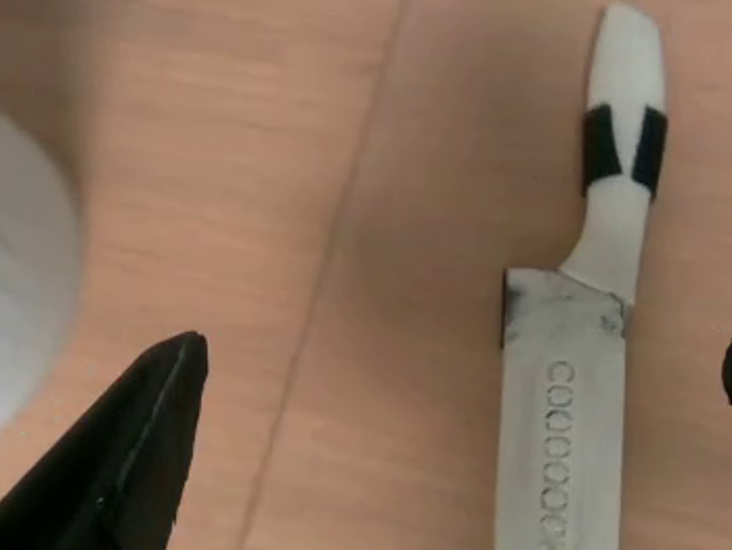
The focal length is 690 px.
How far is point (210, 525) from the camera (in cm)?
24.7
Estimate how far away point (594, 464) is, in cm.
23.8
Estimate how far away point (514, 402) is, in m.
0.241
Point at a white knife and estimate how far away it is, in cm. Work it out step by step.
Pixel: (571, 303)
Edges: (503, 362), (624, 375)
Span in pixels = sqrt((624 - 503)^2 + (375 - 362)^2) = 122 px
Physical span ≈ 4.4 cm
Distance = focal length * physical span / span in pixels = 690 * 4.4 / 122 = 24.9 cm
